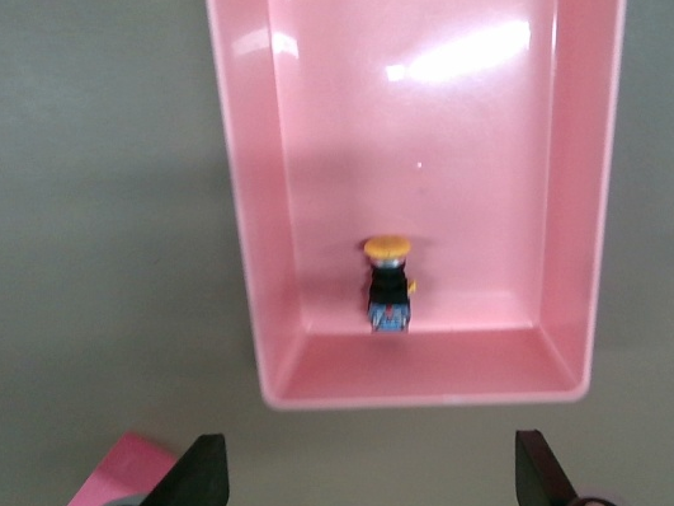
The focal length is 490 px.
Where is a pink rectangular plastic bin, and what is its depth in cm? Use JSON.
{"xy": [422, 97], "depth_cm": 38.7}
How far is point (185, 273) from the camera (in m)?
0.437
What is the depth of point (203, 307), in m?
0.447
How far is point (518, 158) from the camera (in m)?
0.402
